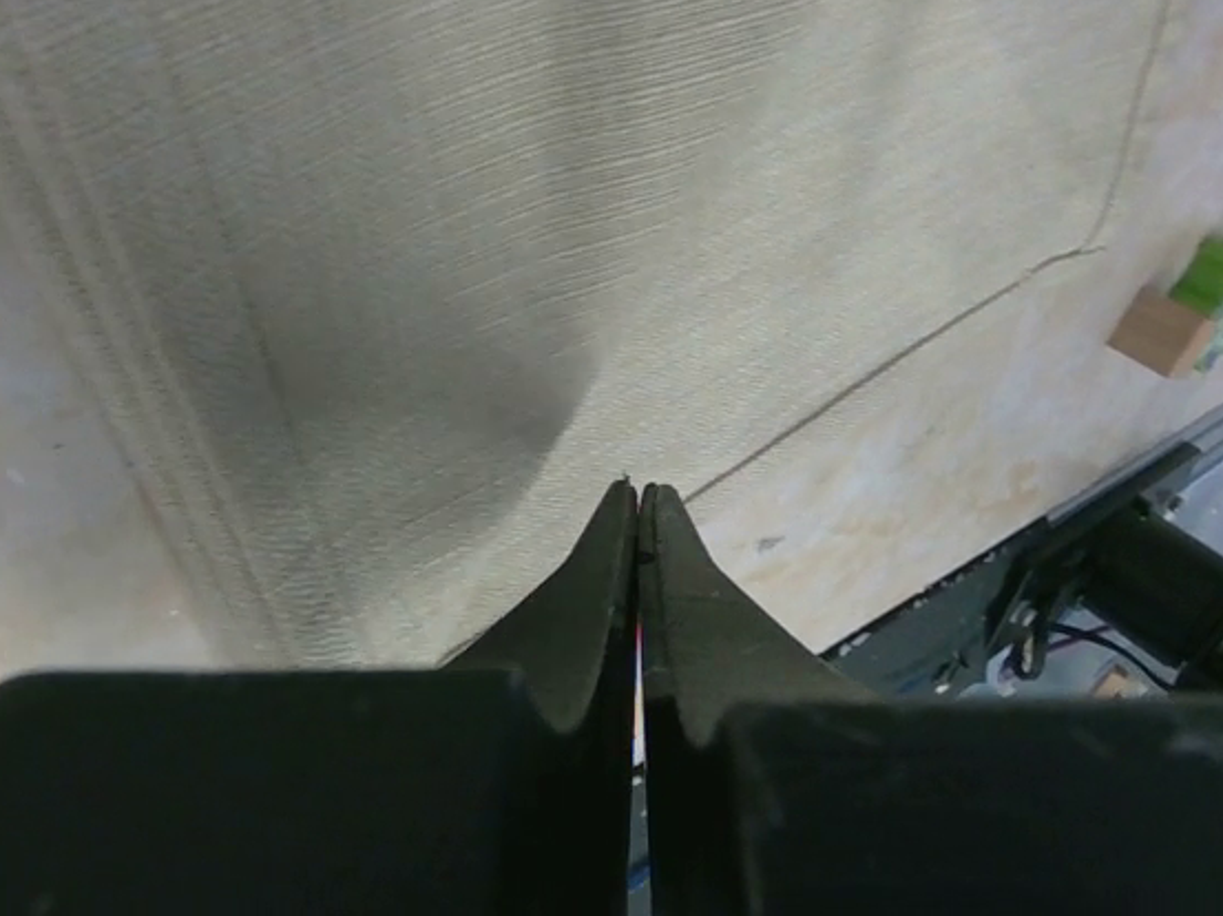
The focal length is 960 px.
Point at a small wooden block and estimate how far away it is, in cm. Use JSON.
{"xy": [1162, 335], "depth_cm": 34.8}
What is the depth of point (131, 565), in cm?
13.1
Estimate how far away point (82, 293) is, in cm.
10.7
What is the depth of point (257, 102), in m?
0.108
